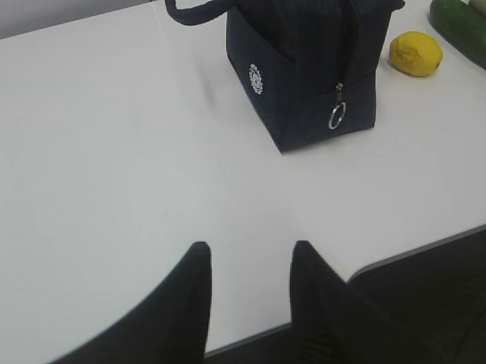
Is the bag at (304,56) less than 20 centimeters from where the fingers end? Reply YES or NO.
NO
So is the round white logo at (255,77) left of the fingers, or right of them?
right
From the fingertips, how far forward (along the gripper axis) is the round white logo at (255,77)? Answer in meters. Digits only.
0.346
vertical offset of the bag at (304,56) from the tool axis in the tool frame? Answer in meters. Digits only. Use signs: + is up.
0.046
